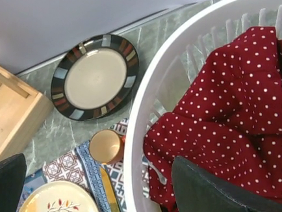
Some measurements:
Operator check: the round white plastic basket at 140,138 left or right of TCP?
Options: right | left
right

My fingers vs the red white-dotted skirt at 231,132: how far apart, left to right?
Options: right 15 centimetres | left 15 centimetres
right 15 centimetres

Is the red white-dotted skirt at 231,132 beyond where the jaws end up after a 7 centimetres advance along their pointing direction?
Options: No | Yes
Yes

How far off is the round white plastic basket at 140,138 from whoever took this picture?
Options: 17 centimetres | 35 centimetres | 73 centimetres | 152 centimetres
35 centimetres

